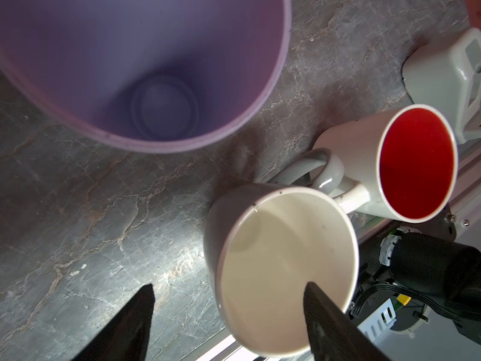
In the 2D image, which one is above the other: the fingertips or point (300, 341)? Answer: the fingertips
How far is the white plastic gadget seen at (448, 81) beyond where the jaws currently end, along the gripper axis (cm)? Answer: 17.7 cm
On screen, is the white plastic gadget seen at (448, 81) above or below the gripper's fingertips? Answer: above
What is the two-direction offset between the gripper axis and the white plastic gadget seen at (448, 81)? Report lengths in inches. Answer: right 9.5 in / up 3.1 in
